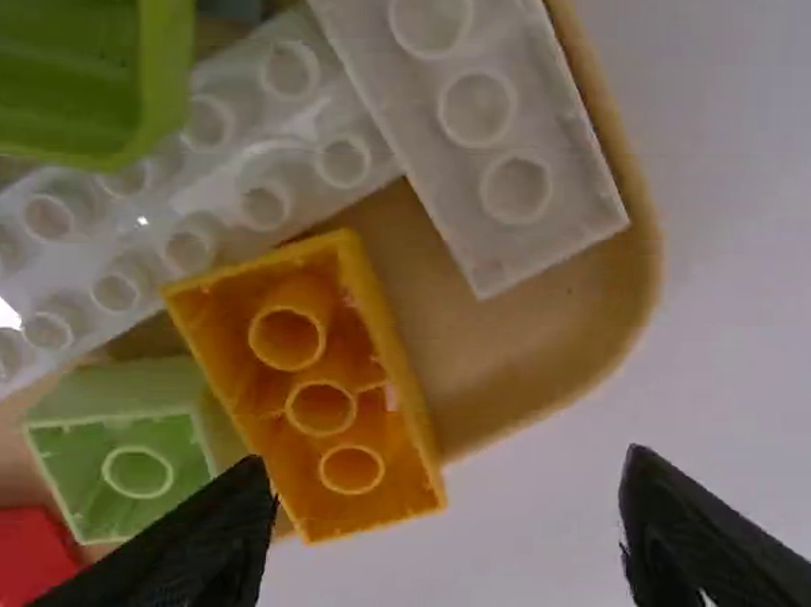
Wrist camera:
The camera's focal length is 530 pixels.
**If a crop box centered on the light green block at pixel (x=128, y=460) were slid until it was centered on the orange-yellow block at pixel (x=321, y=389), would it slide left or right? Answer in JSON.**
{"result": "right"}

**In a horizontally flipped copy of this photo, which side would the light green block at pixel (x=128, y=460) be on compared with the orange-yellow block at pixel (x=321, y=389), right or left? Answer in JSON.**
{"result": "right"}

